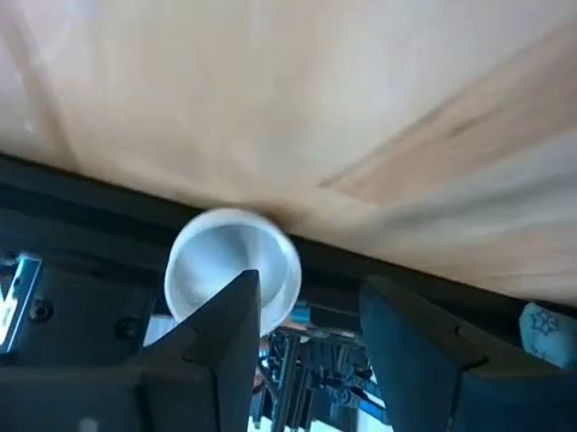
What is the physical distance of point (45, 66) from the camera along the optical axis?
0.199 feet

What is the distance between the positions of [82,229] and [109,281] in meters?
0.018

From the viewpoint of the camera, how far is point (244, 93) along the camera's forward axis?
0.059 meters

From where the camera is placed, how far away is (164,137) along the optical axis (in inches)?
3.10

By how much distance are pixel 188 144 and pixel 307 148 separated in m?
0.025

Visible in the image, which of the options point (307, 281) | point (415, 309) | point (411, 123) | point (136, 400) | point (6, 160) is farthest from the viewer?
point (307, 281)

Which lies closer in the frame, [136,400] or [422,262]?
[136,400]

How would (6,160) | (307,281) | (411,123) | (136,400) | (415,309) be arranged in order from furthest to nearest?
(307,281)
(6,160)
(415,309)
(411,123)
(136,400)

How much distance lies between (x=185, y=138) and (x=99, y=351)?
66mm

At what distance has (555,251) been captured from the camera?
4.02 inches

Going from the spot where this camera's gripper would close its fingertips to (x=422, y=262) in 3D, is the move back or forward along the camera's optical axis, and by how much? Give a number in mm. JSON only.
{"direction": "forward", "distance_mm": 30}

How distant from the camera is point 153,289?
116 millimetres

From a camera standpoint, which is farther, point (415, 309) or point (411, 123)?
point (415, 309)

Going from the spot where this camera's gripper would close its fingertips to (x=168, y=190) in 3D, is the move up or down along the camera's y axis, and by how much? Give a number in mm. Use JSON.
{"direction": "up", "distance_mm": 28}

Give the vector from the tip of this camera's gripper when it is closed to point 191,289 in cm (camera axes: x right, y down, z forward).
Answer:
(-3.7, 0.3, 1.4)

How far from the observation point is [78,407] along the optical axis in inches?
1.35

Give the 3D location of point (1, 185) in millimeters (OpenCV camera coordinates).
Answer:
(-81, -9, 106)

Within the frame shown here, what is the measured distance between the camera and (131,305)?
109 millimetres

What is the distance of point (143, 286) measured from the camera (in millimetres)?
112

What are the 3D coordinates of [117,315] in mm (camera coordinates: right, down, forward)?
(-48, 28, 106)

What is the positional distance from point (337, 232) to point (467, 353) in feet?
0.210

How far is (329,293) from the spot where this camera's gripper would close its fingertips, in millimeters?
31

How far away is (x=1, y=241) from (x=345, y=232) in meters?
0.100

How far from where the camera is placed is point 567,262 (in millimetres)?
109

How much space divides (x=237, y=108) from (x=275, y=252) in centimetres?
6.5

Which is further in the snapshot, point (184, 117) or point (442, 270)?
point (442, 270)

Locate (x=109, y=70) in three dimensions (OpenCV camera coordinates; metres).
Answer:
(-0.027, -0.022, 0.059)
